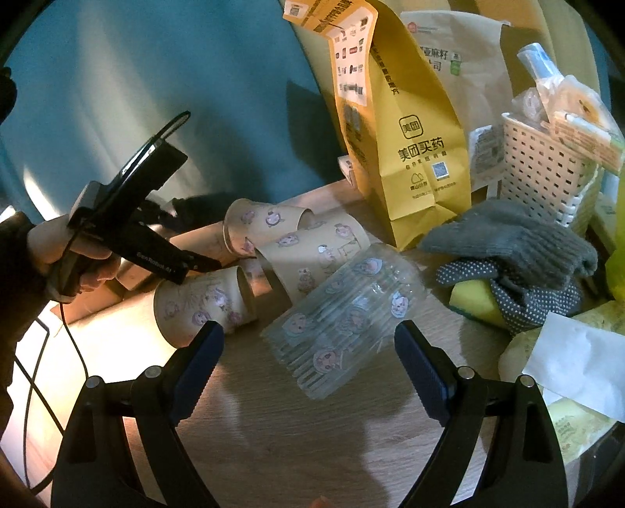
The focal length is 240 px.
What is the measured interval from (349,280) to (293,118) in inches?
11.34

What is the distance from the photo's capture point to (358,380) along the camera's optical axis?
15.4cm

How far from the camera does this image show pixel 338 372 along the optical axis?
4.72 inches

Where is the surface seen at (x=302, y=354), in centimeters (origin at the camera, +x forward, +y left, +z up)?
(12.2, 0.4, -5.2)

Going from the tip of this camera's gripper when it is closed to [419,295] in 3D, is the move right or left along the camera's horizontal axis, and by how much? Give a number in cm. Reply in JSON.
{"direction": "right", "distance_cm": 7.1}

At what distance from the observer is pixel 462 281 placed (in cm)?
15.0

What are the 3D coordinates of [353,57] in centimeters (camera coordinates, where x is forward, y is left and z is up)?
(14.8, -3.7, 16.6)

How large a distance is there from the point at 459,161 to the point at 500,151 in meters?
0.080

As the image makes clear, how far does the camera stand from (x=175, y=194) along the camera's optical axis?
0.343 metres

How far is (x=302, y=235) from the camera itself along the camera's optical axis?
188 mm

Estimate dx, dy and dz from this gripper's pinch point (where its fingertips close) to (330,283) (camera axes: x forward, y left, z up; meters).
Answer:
(0.016, -0.012, 0.021)

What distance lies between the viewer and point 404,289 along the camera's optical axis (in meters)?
0.136

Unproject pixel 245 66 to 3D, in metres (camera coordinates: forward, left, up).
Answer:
(0.252, 0.089, 0.267)

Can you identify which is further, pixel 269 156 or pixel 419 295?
pixel 269 156

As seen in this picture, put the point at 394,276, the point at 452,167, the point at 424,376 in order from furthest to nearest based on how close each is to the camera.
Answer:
the point at 452,167 → the point at 394,276 → the point at 424,376

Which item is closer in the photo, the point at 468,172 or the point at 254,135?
the point at 468,172

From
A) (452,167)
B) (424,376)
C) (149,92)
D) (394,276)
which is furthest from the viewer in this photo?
(149,92)

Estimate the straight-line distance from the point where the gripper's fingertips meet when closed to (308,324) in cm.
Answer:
0.2

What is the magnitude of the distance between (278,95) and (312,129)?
76 millimetres

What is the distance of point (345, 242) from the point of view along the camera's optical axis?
0.612 feet

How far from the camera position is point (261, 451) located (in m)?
0.130

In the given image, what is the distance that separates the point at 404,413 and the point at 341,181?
33.2 centimetres

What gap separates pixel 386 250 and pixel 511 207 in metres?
0.111

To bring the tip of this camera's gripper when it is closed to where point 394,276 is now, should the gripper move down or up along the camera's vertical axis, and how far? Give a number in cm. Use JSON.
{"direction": "up", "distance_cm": 2.5}

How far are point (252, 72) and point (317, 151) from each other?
0.537 feet

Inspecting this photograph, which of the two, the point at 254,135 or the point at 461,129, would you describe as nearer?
the point at 461,129

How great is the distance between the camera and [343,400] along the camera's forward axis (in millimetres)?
146
